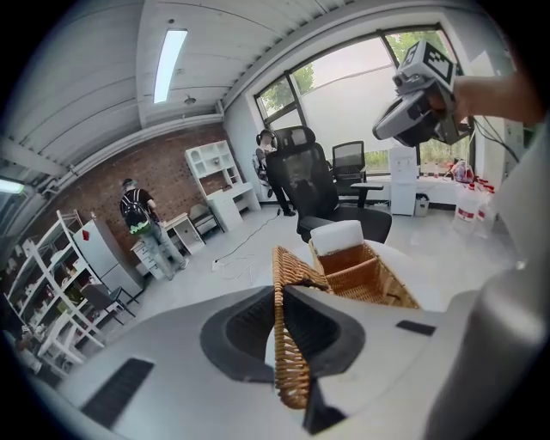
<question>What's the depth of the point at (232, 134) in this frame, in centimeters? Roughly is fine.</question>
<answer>287</answer>
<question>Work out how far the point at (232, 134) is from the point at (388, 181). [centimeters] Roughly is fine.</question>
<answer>347</answer>
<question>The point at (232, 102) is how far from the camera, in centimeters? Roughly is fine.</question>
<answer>230</answer>
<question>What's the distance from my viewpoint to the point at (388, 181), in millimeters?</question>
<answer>1418</answer>
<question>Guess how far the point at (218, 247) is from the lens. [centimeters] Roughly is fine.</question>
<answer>220</answer>
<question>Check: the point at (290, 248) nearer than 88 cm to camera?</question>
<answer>No.</answer>
